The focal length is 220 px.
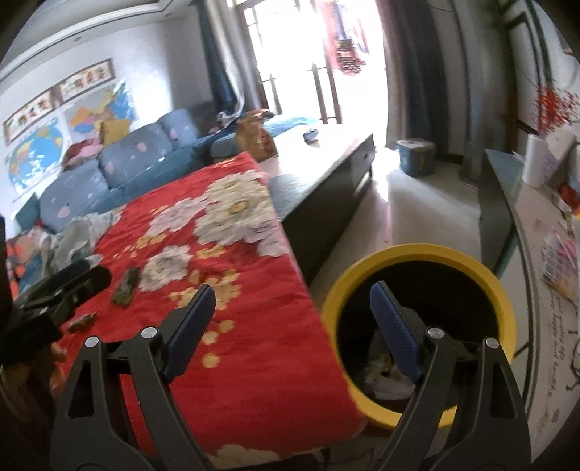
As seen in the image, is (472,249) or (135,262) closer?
(135,262)

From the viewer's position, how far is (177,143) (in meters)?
2.47

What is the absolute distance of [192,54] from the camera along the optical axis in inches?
95.10

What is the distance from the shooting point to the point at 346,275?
30.3 centimetres

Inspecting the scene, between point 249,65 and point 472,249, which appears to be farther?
point 249,65

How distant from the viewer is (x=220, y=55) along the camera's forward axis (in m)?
2.03

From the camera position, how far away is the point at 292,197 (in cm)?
73.2

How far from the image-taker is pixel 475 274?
9.51 inches

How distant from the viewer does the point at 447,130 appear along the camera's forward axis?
4.619 ft

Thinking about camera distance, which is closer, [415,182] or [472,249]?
[472,249]

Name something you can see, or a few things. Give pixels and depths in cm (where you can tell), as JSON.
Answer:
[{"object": "yellow-rimmed bin", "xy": [417, 253], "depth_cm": 30.7}, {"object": "smaller brown scrap", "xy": [82, 322]}, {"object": "flat dark wrapper", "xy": [125, 284], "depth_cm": 27.7}]

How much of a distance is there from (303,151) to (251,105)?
1922mm

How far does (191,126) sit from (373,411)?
3221 millimetres

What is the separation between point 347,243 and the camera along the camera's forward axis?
1.13 metres

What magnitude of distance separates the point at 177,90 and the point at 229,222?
3367 mm

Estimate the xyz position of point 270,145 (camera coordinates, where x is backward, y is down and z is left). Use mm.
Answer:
(-1123, -450, 102)

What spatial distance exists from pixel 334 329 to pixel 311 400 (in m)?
0.12

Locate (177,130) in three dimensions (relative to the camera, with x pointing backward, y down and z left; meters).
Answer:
(-2.447, -1.303, 1.462)
